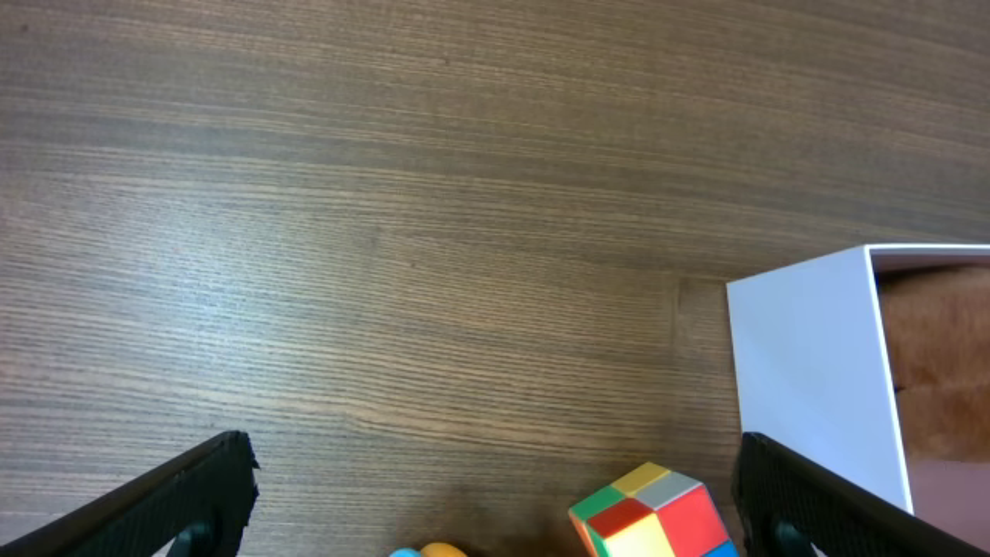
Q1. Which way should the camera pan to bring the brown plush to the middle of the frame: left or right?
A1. right

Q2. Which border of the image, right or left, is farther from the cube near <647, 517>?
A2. left

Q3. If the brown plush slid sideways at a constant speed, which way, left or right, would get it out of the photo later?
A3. left

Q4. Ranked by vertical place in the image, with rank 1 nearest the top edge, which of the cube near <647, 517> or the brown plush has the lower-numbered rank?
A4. the brown plush

